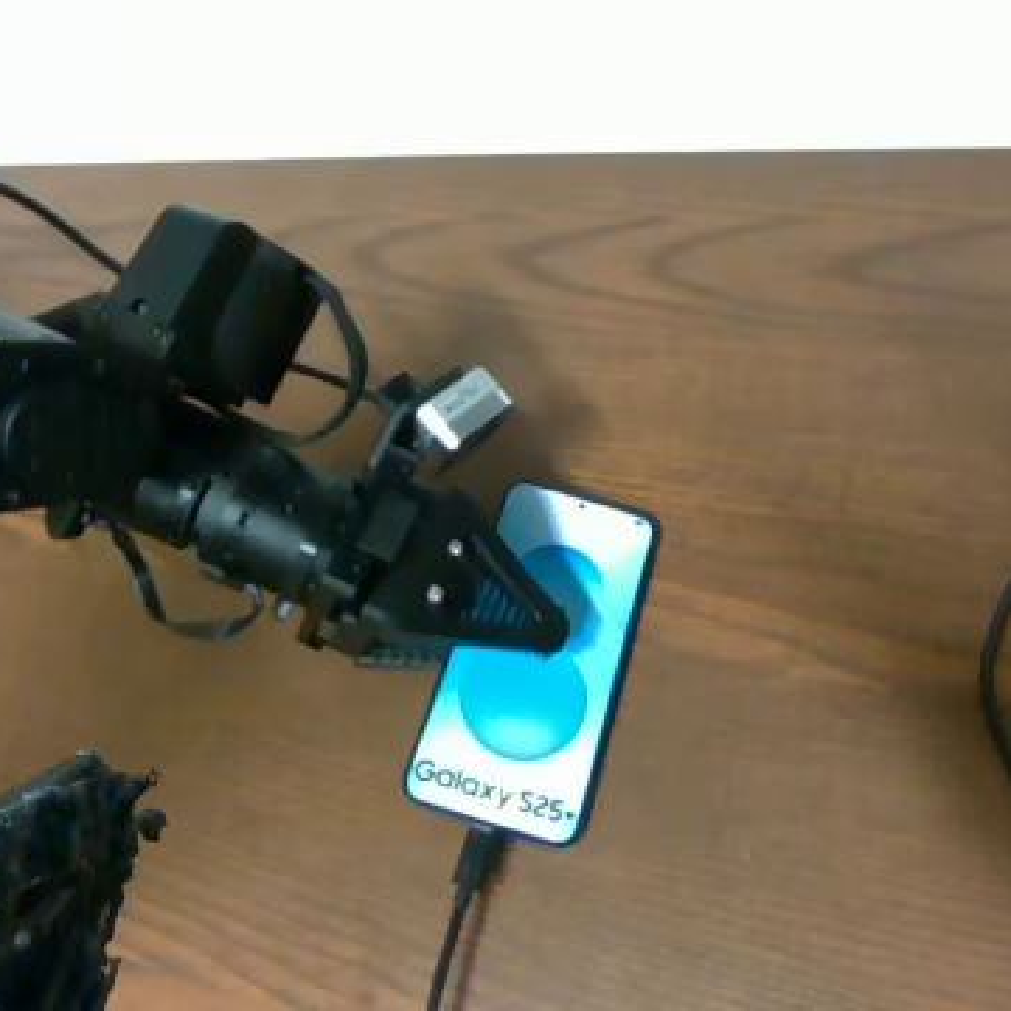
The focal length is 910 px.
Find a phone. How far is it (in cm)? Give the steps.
Location: (504, 768)
Edges: (489, 824), (580, 497)
Apparent span = √((580 − 489)² + (824 − 497)²) = 339 px
Real span ≈ 16.0 cm
Depth = focal length × real span / apparent span = 910 × 16.0 / 339 = 42.9 cm
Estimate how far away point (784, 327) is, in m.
0.50
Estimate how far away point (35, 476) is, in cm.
29.0
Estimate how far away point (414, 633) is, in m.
0.35
